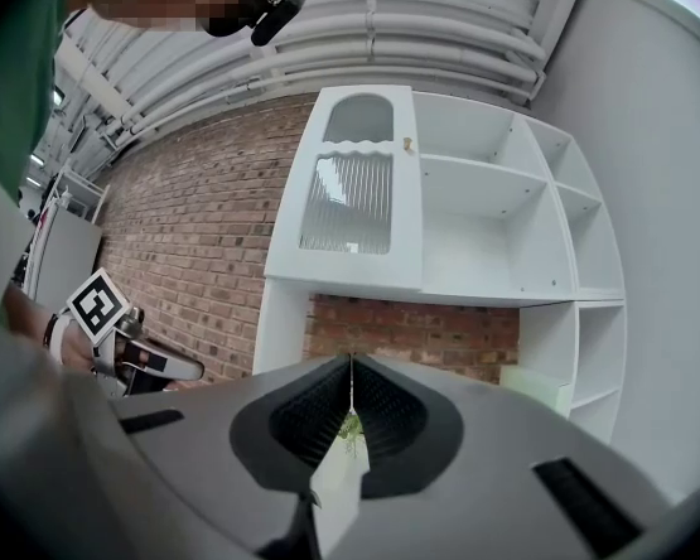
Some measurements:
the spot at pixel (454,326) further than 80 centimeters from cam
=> No
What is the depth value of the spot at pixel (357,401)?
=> About 10.6 centimeters
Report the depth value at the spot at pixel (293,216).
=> About 37.6 centimeters
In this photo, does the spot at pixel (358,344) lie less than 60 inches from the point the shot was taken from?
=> Yes
